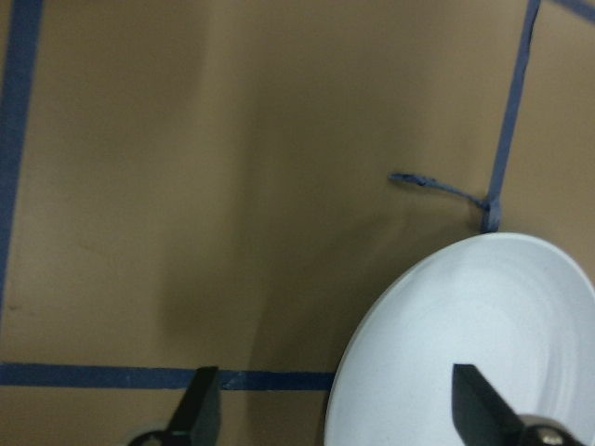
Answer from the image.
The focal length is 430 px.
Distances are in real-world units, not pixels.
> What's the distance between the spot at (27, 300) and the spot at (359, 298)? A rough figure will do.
15 centimeters.
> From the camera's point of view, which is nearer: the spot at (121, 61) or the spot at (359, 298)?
The spot at (121, 61).
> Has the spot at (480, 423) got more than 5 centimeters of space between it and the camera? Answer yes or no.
Yes.
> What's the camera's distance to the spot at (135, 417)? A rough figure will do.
20 centimeters.
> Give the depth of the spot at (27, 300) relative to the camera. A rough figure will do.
18 centimeters.
